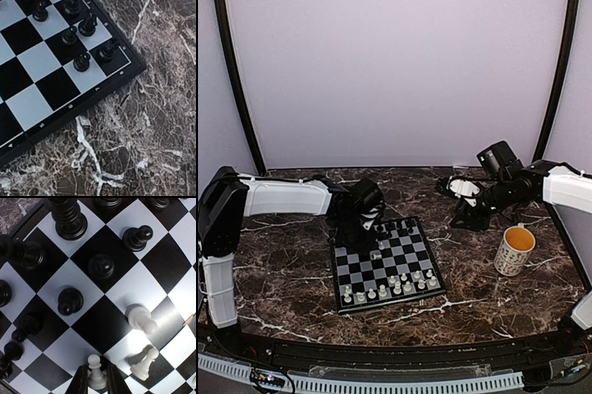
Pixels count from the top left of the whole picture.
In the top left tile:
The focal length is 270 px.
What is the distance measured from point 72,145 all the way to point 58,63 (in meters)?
0.079

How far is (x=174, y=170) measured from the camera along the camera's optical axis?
27.6 centimetres

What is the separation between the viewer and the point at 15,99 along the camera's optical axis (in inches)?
9.04

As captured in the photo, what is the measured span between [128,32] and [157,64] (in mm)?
50

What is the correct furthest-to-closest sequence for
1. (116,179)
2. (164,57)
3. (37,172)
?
(164,57), (116,179), (37,172)

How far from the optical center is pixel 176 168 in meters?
0.278

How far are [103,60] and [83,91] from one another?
0.038 meters

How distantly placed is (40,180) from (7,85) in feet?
0.302

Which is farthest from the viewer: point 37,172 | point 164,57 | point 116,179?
point 164,57

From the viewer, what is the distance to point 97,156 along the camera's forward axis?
0.838ft

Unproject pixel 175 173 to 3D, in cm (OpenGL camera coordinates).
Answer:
(8.6, -8.1, -27.6)

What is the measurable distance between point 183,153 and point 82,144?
117 millimetres

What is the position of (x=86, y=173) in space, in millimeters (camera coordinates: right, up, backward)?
(-10, -72, -248)

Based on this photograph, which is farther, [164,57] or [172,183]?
[164,57]

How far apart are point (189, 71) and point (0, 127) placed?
8.90 inches

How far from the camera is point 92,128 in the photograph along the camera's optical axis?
0.261 m

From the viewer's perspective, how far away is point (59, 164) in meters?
0.243

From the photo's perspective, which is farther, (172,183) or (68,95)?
(172,183)

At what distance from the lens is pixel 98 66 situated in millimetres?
261

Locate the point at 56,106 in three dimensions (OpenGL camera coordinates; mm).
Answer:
(-38, -7, -239)

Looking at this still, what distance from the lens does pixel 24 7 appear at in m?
0.254

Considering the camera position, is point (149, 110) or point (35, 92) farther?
point (149, 110)

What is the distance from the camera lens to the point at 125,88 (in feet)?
0.926
